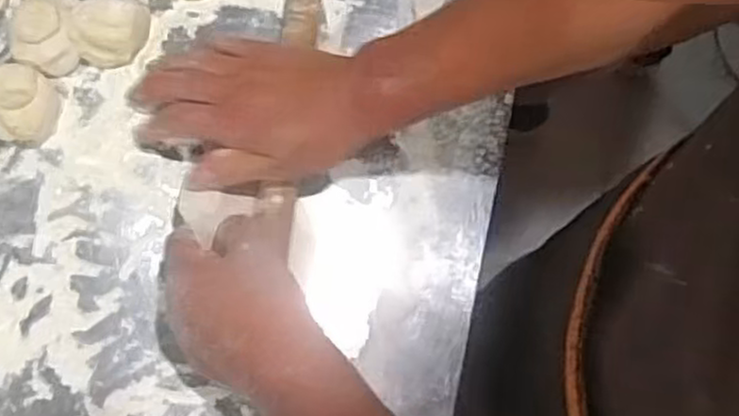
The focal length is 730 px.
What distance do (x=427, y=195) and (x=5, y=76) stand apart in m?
0.30

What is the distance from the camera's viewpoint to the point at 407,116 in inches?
16.82

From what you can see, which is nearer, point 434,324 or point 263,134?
point 263,134

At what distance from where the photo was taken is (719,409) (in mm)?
282

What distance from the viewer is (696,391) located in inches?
11.75

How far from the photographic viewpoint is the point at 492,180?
0.52 metres

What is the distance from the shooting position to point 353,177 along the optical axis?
20.05 inches

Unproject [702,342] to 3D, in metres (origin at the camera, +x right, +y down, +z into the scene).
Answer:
(0.120, 0.049, 0.301)

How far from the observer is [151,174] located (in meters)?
0.48

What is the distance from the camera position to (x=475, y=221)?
51.4 centimetres

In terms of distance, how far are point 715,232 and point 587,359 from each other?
10.7 centimetres

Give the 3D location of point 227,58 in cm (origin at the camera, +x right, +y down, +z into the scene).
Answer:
(-9.4, -9.9, 47.0)

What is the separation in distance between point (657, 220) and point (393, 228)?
184mm

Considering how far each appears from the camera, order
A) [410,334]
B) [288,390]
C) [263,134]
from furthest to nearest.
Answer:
[410,334] > [263,134] > [288,390]

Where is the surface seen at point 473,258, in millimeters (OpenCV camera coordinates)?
(66, 33, 510)

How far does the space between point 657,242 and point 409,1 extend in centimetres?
27.0

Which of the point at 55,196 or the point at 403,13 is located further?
the point at 403,13

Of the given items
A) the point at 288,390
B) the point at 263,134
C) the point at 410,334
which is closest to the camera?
the point at 288,390

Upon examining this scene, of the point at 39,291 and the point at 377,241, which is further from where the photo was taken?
the point at 377,241

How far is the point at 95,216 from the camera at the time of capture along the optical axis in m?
0.47

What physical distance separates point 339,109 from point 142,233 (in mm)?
160

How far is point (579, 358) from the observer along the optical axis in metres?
0.40

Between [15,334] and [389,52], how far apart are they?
0.29 meters
